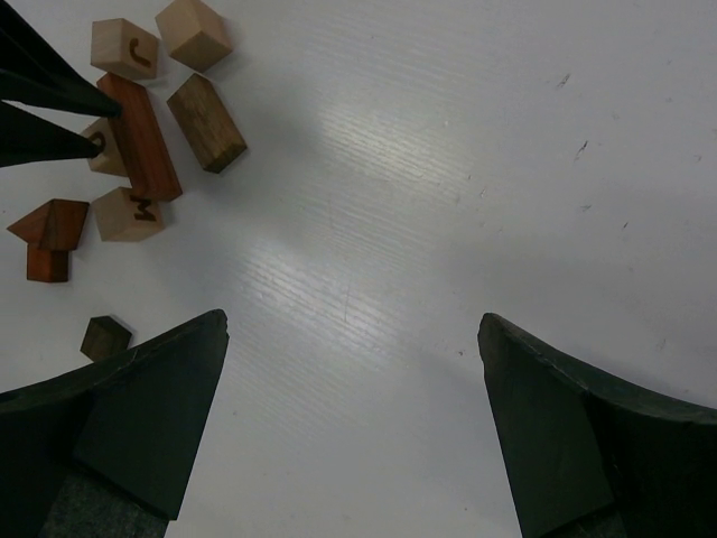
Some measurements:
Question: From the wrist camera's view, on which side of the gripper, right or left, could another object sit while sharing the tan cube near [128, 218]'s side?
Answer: left

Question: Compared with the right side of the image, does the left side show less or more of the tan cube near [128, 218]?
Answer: more

